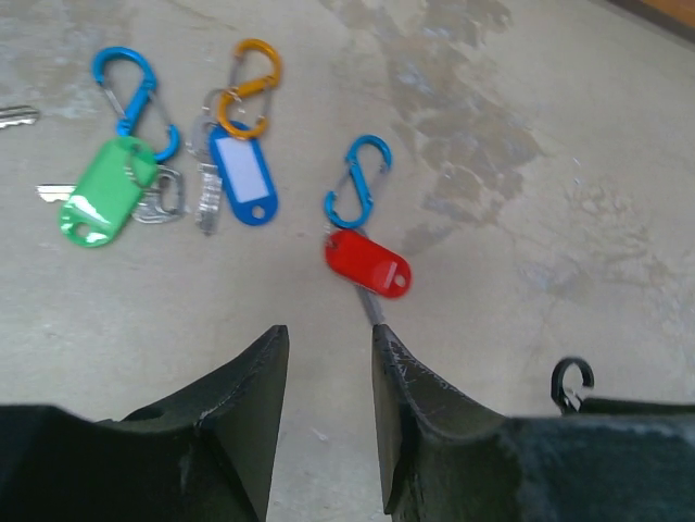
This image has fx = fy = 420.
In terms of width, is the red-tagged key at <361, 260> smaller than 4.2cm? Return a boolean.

true

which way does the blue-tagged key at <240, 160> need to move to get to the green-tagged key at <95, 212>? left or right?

left

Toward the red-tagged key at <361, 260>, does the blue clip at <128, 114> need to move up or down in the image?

down

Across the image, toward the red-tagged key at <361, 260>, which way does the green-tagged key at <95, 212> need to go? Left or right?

right

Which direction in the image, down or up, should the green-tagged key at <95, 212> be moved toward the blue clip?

up

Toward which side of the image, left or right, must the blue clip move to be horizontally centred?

right

